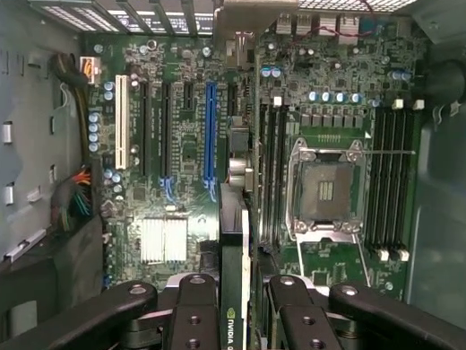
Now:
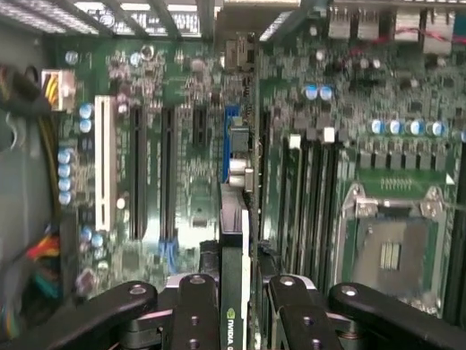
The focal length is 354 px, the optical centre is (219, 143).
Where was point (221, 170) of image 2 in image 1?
[205, 128]
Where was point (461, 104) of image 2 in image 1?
[374, 81]
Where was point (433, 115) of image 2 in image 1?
[354, 88]
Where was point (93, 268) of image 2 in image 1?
[112, 200]
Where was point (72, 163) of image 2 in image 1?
[98, 123]
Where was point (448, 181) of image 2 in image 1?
[366, 136]
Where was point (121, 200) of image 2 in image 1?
[133, 149]
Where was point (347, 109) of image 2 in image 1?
[292, 84]
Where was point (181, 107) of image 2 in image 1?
[175, 83]
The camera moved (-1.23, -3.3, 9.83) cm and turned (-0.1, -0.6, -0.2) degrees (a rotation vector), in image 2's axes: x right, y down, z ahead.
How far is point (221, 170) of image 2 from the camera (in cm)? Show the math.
Match in image 1: (205, 128)
Lens distortion: small
Without the rotation = (205, 128) rotated by (0.1, 0.6, 0.2) degrees = (209, 127)
Disparity in y = 127 - 170 = -43 px
Pixels from centre = 127 - 143 = -16 px
Depth = (focal length · move down - pixels from centre · move ahead) / disparity = (354 · (-3.3) - (-16) · 9.83) / (-43) = (-1168.2 - (-157.28)) / (-43) = -1010.92 / (-43) = 23.5 cm
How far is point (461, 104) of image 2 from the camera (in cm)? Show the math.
Match in image 1: (374, 81)
Lens distortion: small
Without the rotation = (374, 81) rotated by (0.1, 0.6, 0.2) degrees = (379, 81)
Disparity in x = 379 - 461 = -82 px
Pixels from centre = 379 - 219 = 160 px
Depth = (focal length · move right - pixels from centre · move ahead) / disparity = (354 · (-1.23) - 160 · 9.83) / (-82) = (-435.42 - 1572.8) / (-82) = -2008.22 / (-82) = 24.5 cm
